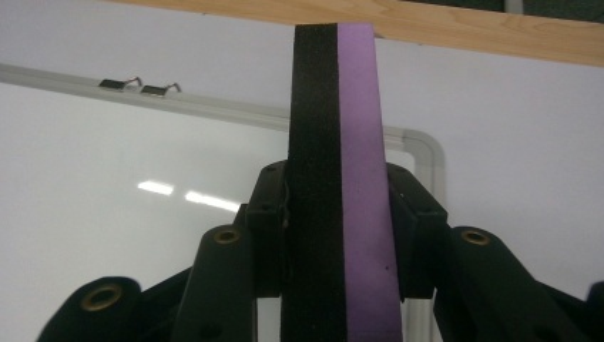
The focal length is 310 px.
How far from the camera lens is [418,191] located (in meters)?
0.083

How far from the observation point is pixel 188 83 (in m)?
0.242

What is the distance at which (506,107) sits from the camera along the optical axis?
226 millimetres

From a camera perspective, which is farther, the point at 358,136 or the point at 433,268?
the point at 358,136

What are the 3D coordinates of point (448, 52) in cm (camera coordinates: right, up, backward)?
(12.5, 10.1, -26.0)

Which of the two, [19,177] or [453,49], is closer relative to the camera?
[19,177]

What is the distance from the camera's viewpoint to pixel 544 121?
0.219 metres

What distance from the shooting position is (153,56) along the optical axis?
26.0 cm

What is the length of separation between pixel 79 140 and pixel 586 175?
32.9cm

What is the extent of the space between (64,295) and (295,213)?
144 mm

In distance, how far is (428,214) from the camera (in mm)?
72

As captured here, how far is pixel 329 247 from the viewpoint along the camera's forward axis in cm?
8.3

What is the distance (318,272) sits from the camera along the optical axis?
0.261 ft

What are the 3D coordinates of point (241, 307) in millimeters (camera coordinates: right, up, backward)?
(-10, -23, -52)

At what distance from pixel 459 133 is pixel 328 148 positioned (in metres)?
0.156

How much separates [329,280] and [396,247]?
0.065 feet

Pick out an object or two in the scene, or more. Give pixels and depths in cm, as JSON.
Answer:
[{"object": "eraser", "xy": [336, 178], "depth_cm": 9.2}]

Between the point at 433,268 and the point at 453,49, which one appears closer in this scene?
the point at 433,268
